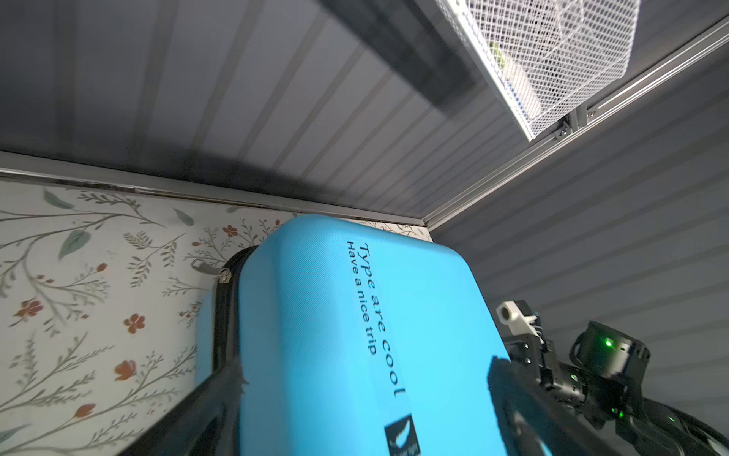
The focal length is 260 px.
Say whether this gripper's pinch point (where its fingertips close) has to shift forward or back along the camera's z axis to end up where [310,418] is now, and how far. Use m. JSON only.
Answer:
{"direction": "forward", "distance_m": 0.042}

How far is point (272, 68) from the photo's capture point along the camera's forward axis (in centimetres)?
28.6

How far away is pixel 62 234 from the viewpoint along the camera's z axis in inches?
9.83

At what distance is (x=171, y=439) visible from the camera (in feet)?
0.204

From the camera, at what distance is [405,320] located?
20.4cm

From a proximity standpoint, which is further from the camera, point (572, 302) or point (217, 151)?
point (572, 302)

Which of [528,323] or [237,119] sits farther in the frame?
[528,323]

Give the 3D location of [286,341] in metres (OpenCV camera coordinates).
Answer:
(-0.047, 0.064, 0.154)

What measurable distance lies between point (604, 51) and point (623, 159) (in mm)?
480

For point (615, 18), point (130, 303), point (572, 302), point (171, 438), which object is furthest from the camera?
point (572, 302)

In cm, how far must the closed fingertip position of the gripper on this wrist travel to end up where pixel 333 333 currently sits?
6.6

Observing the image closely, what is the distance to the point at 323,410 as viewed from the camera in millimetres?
138

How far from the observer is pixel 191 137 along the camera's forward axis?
12.79 inches

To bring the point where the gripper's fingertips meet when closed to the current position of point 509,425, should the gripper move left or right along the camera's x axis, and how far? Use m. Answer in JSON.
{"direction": "right", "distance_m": 0.047}

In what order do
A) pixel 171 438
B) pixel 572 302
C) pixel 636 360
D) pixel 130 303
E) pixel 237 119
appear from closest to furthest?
pixel 171 438 < pixel 130 303 < pixel 237 119 < pixel 636 360 < pixel 572 302

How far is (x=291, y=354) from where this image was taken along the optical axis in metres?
0.151

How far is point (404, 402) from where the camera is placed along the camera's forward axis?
6.55 inches

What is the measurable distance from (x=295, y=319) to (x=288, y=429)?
0.053 meters

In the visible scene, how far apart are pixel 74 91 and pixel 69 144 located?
0.241 feet

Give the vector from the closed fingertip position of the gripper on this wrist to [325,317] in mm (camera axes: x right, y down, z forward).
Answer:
(-24, 1, 66)

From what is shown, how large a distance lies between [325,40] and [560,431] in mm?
336

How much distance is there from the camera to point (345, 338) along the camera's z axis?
0.159 meters

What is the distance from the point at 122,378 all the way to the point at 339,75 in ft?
1.223

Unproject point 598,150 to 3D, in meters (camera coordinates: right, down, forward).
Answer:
(0.558, -0.175, 0.608)

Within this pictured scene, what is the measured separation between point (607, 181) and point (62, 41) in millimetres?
904

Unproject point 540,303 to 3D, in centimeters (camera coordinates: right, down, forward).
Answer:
(46.2, 18.4, 67.1)

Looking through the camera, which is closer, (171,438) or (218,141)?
(171,438)
